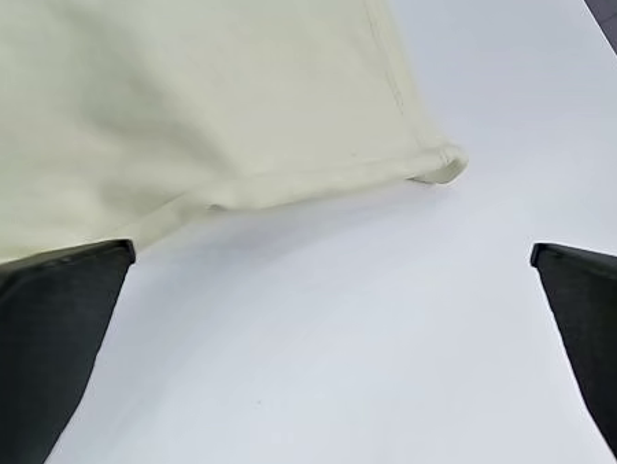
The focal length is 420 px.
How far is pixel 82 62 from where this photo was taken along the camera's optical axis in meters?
0.170

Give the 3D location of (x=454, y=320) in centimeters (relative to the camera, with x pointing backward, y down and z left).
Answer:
(-21.2, 4.6, -7.6)

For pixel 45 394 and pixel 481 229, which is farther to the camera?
pixel 481 229

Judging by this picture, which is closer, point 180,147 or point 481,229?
point 180,147

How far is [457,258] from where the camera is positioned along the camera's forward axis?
0.223 meters

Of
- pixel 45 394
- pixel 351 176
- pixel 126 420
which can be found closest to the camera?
pixel 45 394

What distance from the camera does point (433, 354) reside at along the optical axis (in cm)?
20.2

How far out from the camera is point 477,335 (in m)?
0.216

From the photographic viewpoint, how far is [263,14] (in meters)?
0.212

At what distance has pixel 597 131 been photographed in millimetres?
308

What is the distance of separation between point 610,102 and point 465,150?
0.601ft

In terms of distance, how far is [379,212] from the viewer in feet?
0.690

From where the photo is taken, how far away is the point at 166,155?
0.172 m

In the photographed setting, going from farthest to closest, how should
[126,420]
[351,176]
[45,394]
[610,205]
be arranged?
[610,205]
[351,176]
[126,420]
[45,394]

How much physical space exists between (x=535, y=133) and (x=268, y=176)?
0.663 feet

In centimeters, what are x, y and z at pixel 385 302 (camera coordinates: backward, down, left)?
(-19.8, 3.4, -3.7)

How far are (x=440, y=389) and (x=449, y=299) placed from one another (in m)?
0.044

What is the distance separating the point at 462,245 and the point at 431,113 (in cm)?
8.1

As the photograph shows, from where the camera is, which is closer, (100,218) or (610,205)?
(100,218)

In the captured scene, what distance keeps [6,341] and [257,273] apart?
0.378 ft

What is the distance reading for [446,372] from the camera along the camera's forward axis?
20.3 cm

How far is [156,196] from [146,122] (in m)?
0.032

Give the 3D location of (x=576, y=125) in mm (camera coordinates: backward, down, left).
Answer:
(-299, -80, -202)
